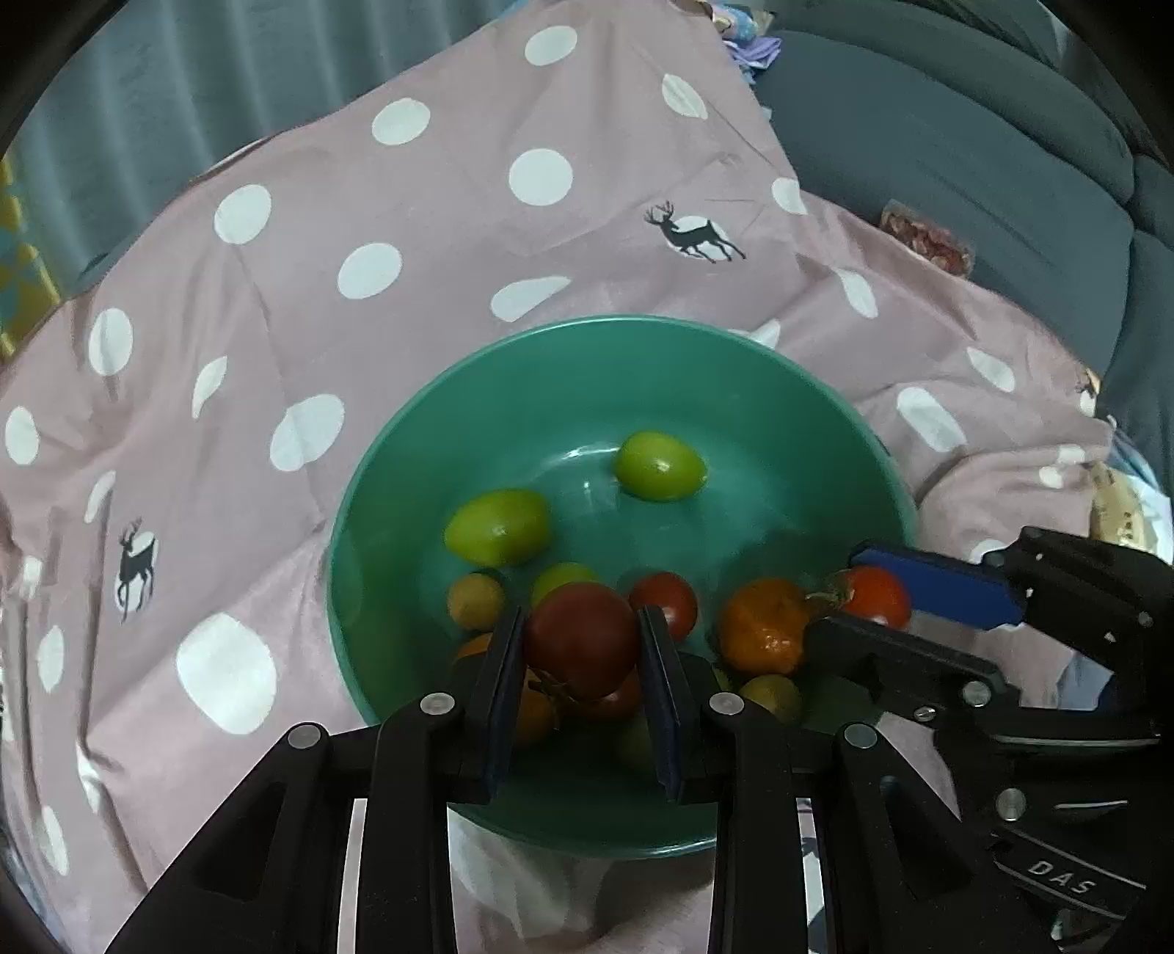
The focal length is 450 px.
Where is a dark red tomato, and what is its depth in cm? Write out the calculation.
Location: (580, 637)
Endpoints: (539, 604), (630, 671)
Size in pixels = sqrt((630 - 539)^2 + (671 - 604)^2) = 113 px
Physical size ≈ 2.8 cm
Depth = focal length * physical size / size in pixels = 450 * 2.8 / 113 = 11.2 cm
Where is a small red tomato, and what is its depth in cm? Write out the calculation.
Location: (666, 591)
Endpoints: (640, 580), (695, 622)
Size in pixels = sqrt((695 - 640)^2 + (622 - 580)^2) = 69 px
Physical size ≈ 2.9 cm
Depth = focal length * physical size / size in pixels = 450 * 2.9 / 69 = 18.9 cm
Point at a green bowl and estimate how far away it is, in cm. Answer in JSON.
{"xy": [540, 409], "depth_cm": 21.7}
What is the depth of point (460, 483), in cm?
20.8
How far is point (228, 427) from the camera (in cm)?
28.9
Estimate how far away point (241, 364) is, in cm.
32.0
